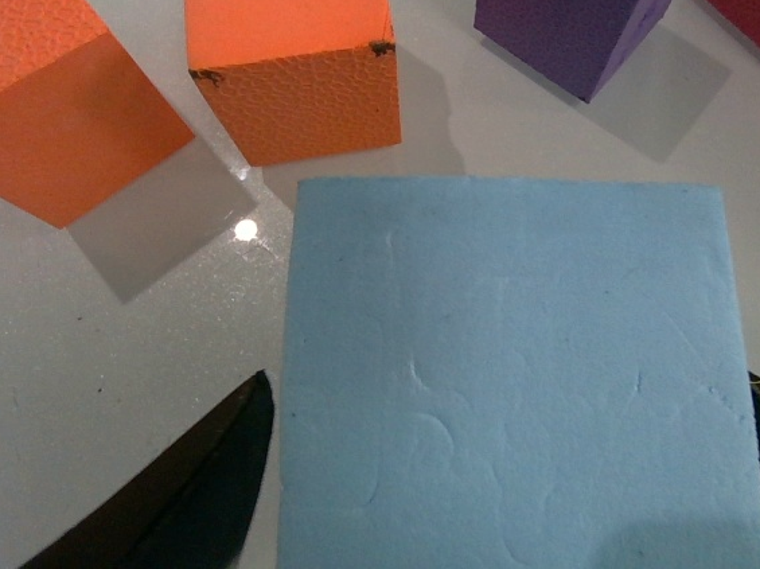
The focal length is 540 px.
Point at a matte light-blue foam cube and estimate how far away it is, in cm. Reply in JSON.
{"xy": [510, 380], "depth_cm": 6.8}
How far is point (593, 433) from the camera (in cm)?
6.6
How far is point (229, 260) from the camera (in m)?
0.20
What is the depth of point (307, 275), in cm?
7.1
